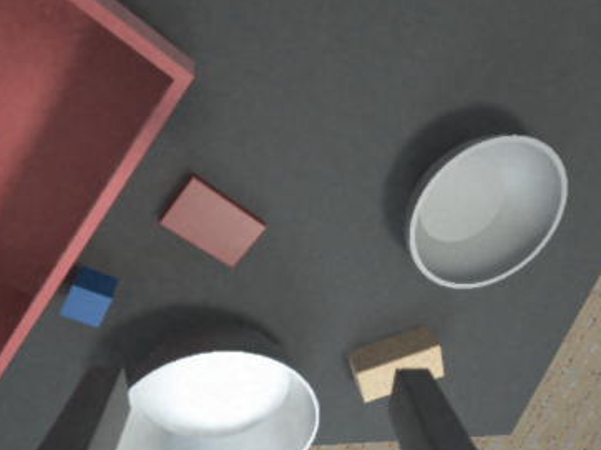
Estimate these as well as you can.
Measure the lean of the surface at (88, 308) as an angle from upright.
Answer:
90 degrees
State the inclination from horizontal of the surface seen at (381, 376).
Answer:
1 degree
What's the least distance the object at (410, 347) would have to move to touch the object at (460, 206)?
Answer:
6 centimeters
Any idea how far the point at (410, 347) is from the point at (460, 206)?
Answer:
11 centimeters
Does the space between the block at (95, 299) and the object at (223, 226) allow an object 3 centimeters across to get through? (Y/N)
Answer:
Y
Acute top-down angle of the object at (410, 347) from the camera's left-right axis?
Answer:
15 degrees
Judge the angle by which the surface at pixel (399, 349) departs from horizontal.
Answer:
89 degrees
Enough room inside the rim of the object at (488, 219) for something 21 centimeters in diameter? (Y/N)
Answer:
N
